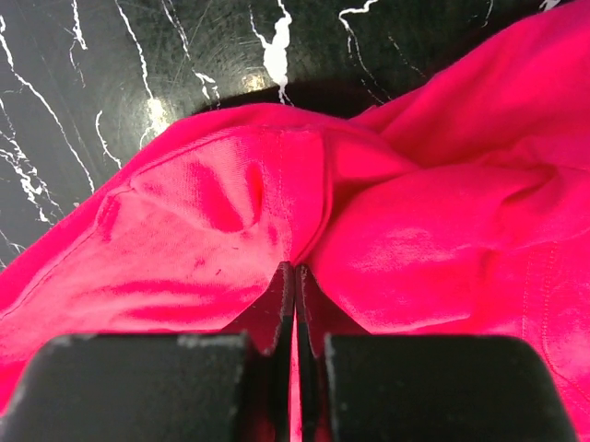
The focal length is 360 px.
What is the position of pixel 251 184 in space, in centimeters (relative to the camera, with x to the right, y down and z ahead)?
(-1.9, -1.6, 14.7)

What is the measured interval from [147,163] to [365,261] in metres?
0.106

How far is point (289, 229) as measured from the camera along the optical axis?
0.149 m

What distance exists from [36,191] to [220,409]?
0.883ft

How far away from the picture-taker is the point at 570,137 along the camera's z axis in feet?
0.391

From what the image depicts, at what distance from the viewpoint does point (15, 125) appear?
21.3 centimetres

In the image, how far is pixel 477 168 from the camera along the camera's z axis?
131mm

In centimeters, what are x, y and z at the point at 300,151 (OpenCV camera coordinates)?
(0.1, -2.7, 13.5)

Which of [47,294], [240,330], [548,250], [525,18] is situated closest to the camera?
[240,330]

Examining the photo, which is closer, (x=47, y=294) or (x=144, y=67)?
(x=144, y=67)

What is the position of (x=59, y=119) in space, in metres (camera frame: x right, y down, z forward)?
(-0.136, -0.060, 0.202)

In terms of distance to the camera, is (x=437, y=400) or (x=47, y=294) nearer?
(x=437, y=400)

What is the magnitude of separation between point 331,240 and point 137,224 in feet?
0.361

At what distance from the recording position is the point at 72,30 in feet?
0.569

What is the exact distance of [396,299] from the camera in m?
0.164

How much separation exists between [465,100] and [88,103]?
18.6 cm

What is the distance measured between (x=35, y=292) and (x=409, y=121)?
233 mm

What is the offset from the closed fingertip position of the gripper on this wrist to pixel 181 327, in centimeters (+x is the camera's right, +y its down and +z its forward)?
(-7.7, 4.9, 9.2)

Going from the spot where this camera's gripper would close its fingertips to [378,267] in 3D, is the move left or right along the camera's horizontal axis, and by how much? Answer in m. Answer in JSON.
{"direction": "right", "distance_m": 0.035}

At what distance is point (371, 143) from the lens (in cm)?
13.8

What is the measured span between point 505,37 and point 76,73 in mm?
197

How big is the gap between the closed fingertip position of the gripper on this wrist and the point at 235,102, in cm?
8.6

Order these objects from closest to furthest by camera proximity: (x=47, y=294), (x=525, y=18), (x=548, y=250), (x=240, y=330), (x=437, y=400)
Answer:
(x=437, y=400) < (x=240, y=330) < (x=525, y=18) < (x=548, y=250) < (x=47, y=294)

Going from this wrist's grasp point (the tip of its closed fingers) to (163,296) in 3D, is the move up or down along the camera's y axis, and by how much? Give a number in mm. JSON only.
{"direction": "down", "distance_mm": 28}

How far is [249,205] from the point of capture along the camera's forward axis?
0.504ft

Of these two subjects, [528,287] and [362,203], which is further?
[528,287]

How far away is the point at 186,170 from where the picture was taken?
0.477ft
